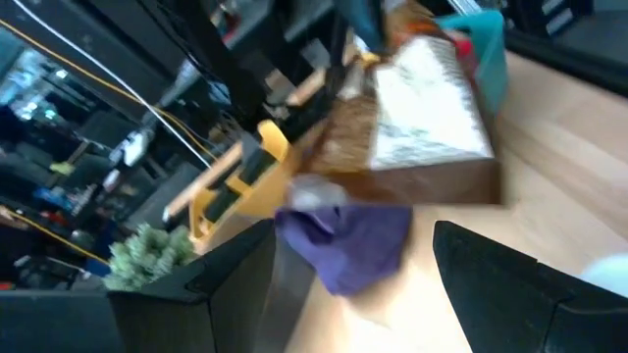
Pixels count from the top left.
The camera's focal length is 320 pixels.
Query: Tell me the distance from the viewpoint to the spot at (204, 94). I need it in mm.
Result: 989 millimetres.
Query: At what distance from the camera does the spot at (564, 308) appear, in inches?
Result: 2.2 inches.
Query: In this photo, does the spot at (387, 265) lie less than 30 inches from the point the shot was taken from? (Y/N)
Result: Y.
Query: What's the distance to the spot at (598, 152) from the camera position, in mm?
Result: 274 millimetres.
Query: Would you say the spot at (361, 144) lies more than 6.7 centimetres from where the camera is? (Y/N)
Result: Y.
